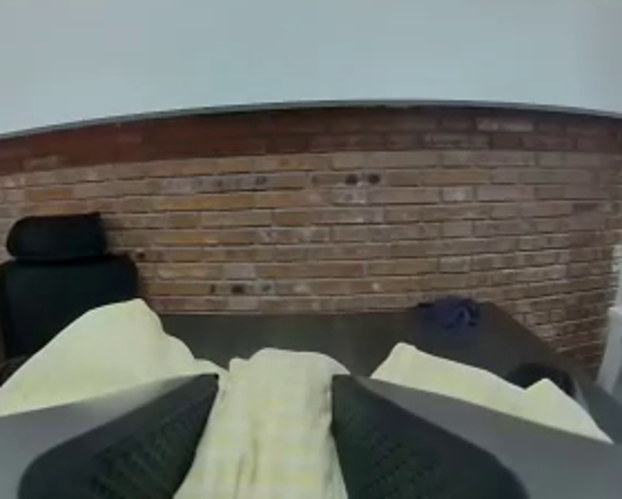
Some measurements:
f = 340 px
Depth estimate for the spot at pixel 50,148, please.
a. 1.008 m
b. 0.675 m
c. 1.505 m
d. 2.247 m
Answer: a
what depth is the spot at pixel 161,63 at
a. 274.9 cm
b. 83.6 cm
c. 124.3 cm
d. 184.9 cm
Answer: b
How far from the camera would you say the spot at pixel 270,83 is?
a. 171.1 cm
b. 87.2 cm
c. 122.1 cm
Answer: b
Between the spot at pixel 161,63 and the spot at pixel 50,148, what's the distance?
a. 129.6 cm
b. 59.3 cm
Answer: b
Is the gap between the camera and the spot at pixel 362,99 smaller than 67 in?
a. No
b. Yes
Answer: b
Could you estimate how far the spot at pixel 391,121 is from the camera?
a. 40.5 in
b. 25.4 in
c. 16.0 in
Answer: a
